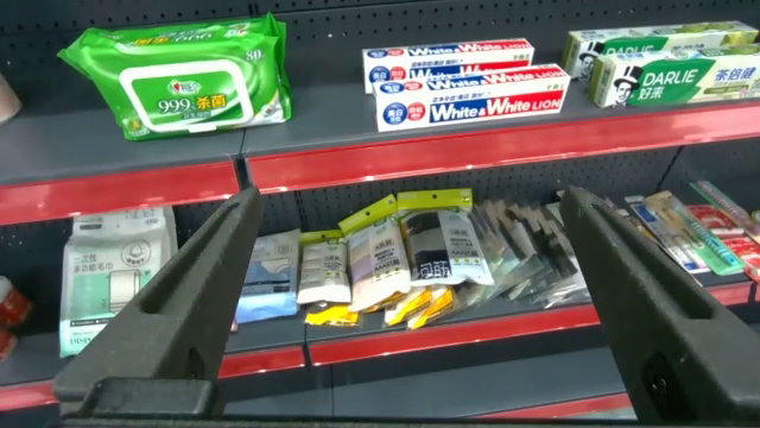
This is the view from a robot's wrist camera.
the green wipes pack maximum length = 0.185 meters
measured depth of the green wipes pack = 0.389 meters
the green wipes pack width across = 0.113 meters
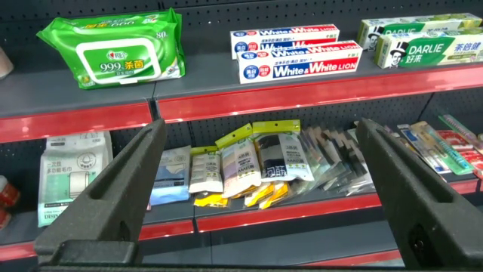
the green wipes maximum length = 0.185 meters
measured depth of the green wipes = 0.389 meters
the green wipes width across = 0.113 meters
